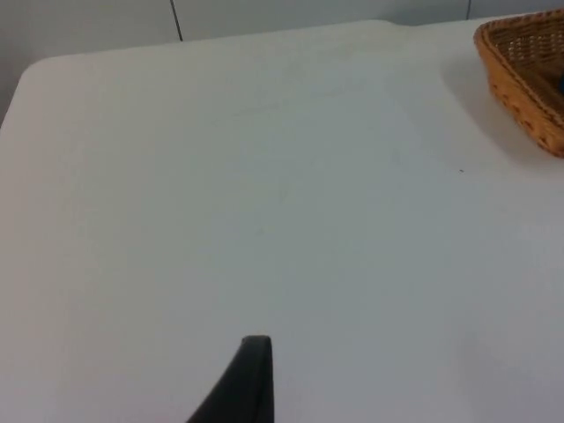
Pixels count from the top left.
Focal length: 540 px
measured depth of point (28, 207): 536 mm.
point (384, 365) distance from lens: 400 mm.
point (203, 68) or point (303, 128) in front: Point (303, 128).
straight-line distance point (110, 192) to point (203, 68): 235 mm.
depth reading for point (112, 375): 404 mm.
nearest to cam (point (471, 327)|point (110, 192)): Point (471, 327).
